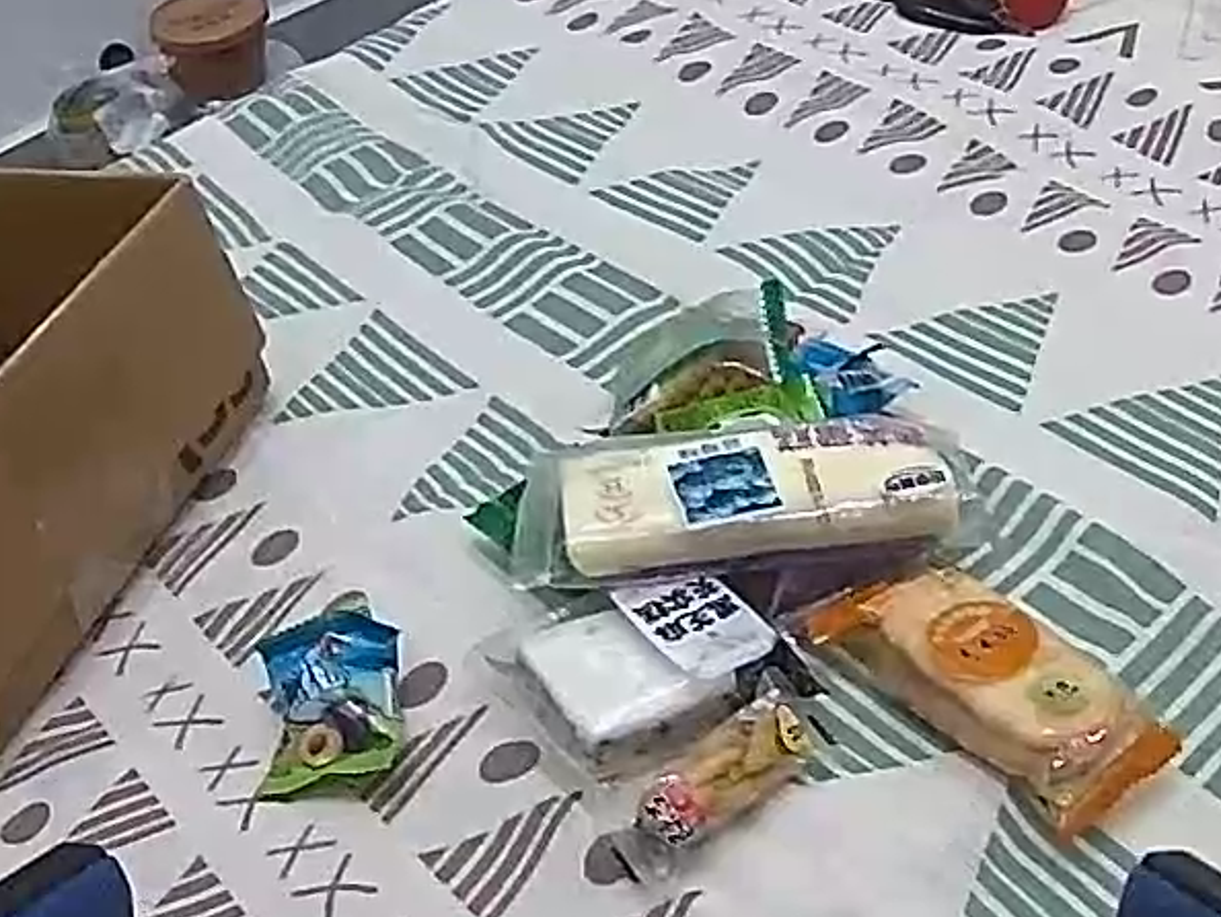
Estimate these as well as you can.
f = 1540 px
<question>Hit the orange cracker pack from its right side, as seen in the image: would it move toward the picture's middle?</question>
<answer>yes</answer>
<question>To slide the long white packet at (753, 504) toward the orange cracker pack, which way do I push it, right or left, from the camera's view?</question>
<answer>right</answer>
